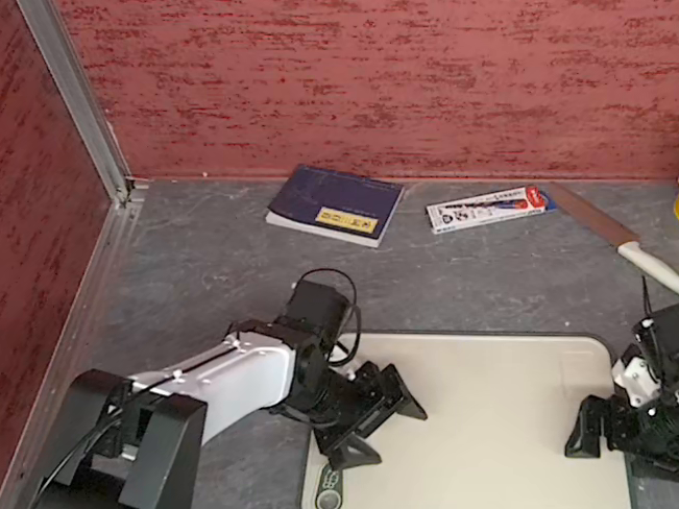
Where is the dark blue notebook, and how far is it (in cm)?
(354, 210), 118.3 cm
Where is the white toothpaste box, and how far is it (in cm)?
(451, 216), 117.3 cm
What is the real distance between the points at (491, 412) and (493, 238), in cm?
30.5
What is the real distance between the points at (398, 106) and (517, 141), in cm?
19.9
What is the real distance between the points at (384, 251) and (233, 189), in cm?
28.3
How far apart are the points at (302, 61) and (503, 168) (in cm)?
37.0
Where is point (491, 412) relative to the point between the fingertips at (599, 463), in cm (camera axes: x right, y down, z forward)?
-12.6, -5.0, 5.5
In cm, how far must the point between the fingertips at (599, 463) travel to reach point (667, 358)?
21.3
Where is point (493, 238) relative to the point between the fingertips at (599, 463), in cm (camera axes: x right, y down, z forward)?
-11.1, -27.7, 25.9
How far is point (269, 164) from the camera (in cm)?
123.8
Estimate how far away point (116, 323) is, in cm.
106.8
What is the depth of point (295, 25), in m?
1.043
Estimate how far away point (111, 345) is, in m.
1.047
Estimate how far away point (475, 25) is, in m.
1.037
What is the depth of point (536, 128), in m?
1.189
